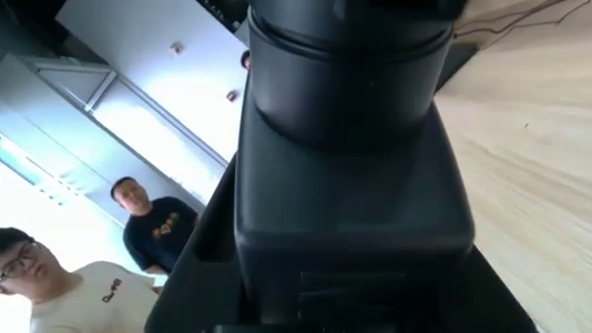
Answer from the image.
The camera's distance to point x=588, y=190 comes out to 368 millimeters.
The distance between the lens and point x=483, y=43 is 861 millimeters.
Of point x=572, y=331 and point x=300, y=204, the one sitting further away is point x=572, y=331.
Along the camera's viewing axis, point x=487, y=115 is 620 millimeters out.
By my estimate, point x=436, y=329 is 69 millimeters from the camera.
